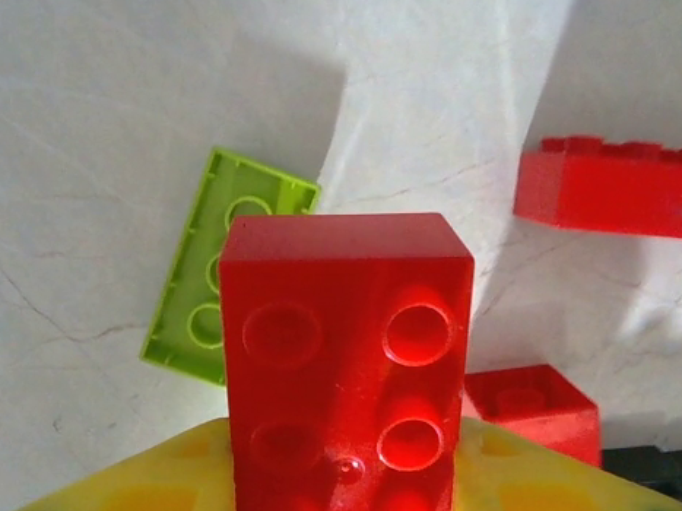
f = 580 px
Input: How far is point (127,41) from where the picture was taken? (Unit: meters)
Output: 0.159 m
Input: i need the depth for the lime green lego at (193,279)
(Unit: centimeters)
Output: 16.2 cm
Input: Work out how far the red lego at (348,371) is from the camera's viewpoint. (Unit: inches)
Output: 2.8 in
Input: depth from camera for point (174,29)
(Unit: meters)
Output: 0.159 m
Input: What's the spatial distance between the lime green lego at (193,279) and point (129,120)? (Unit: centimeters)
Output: 4.9 cm
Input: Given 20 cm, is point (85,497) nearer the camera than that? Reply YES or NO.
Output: YES
